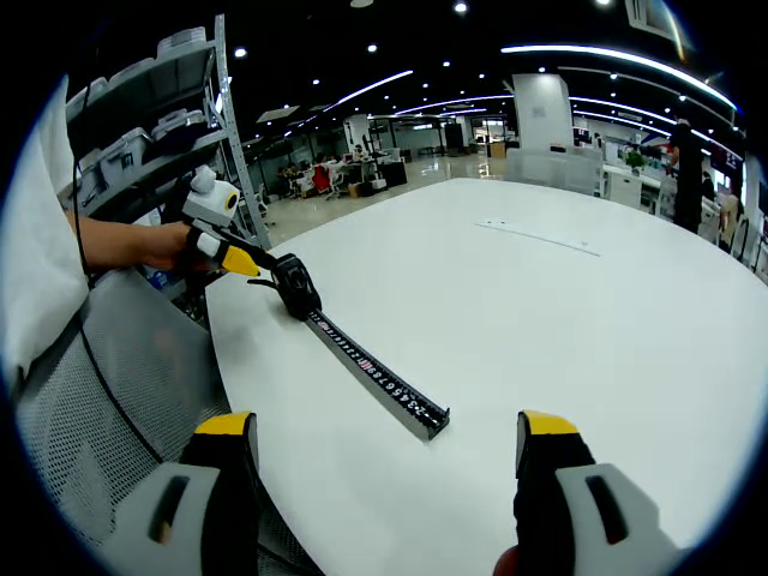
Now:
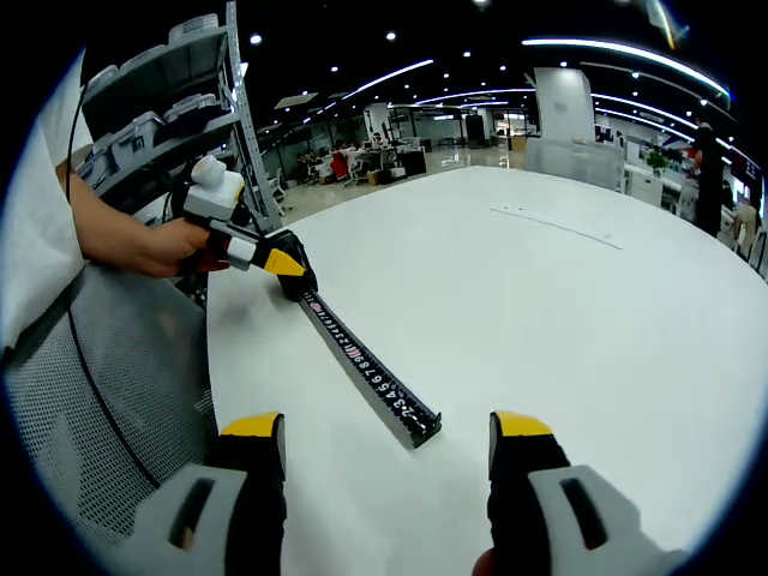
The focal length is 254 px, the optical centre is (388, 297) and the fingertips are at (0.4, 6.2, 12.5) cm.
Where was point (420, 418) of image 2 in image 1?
[431, 415]
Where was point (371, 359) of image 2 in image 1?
[382, 369]
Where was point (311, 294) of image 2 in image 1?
[316, 313]
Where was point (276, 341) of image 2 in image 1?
[285, 356]
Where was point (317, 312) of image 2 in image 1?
[325, 330]
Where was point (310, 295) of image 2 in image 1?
[315, 315]
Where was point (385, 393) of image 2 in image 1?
[399, 397]
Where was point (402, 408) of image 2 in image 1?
[415, 408]
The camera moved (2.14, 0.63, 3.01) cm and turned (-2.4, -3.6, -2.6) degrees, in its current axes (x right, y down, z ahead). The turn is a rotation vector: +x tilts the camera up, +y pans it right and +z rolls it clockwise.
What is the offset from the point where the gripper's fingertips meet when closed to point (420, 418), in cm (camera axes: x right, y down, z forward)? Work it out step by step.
Match in image 1: (431, 415)
Lens distortion: too large to triangulate
Depth by eye ≈ 15.8 cm
Right of the camera ≈ 2.2 cm
Down from the camera ≈ 8.3 cm
Offset = (right, down, depth) - fingertips = (2.2, 8.3, 15.8) - (0.4, 6.2, 12.5) = (1.8, 2.1, 3.3) cm
Between the fingers? no
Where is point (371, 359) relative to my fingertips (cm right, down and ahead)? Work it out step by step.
Match in image 1: (382, 369)
Lens distortion: small
With the camera's turn undone = (382, 369) rotated by (2.4, 3.6, 2.6) degrees = (395, 358)
Shift in x = 395 - 371 = 24 px
Pixels from centre = 395 - 388 = 7 px
Depth = (focal length × move right - pixels from centre × move ahead) / shift = (254 × 2.14 - 7 × 3.01) / 24 = (543.56 - 21.07) / 24 = 522.49 / 24 = 21.8 cm
Right of the camera ≈ -1.5 cm
Down from the camera ≈ 5.5 cm
Offset = (right, down, depth) - fingertips = (-1.5, 5.5, 21.8) - (0.4, 6.2, 12.5) = (-1.9, -0.7, 9.3) cm
Between the fingers? no
